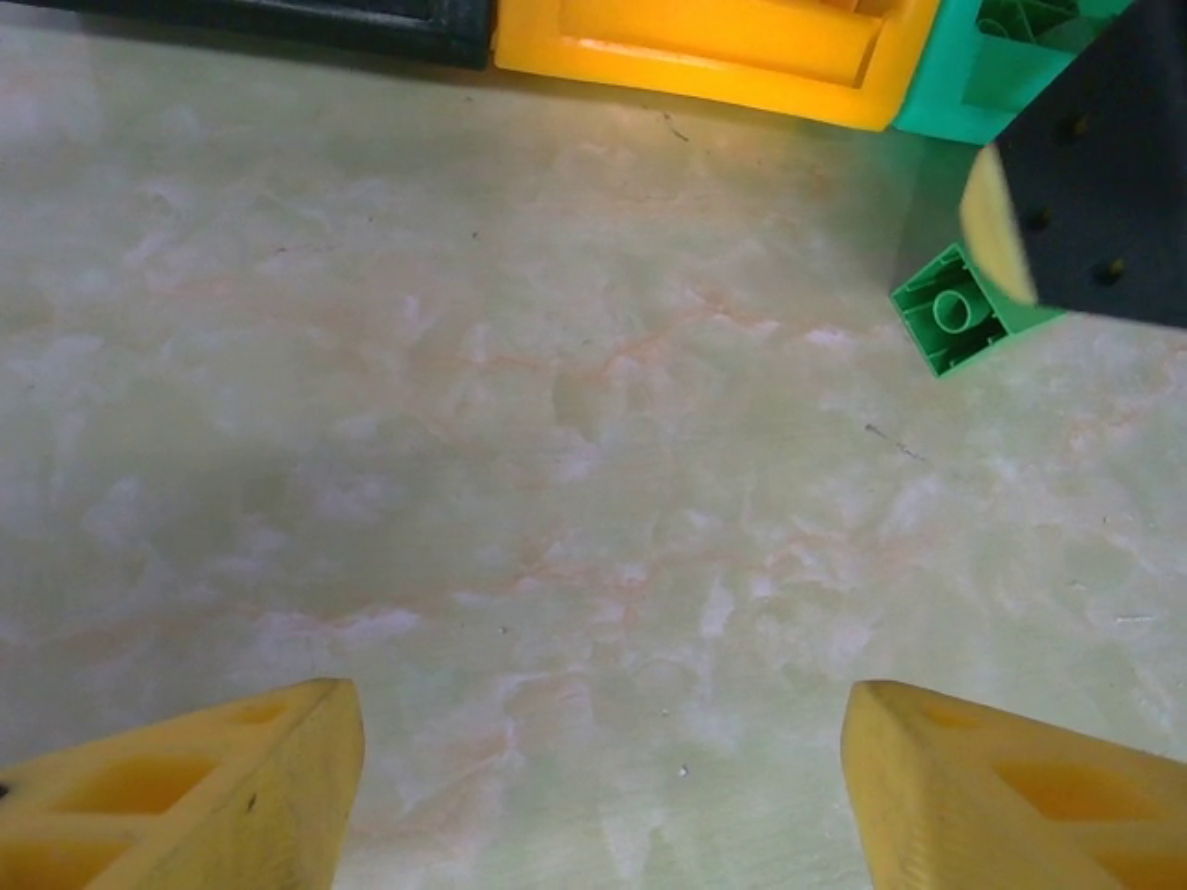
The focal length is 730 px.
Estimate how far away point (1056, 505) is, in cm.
22.4
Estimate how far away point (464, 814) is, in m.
0.16
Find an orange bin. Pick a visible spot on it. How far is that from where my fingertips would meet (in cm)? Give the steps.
Where the fingertips would meet: pixel (601, 672), depth ≈ 9.5 cm
Orange bin: pixel (822, 60), depth ≈ 20.6 cm
Forward = object depth − fingertip depth = 20.6 − 9.5 = 11.1 cm
Right of the fingertips ≈ 6.4 cm
Down from the fingertips ≈ -13.9 cm
Total distance = √(forward² + right² + down²) = √(11.1² + 6.4² + (-13.9)²) = 18.9 cm
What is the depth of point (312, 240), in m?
0.19
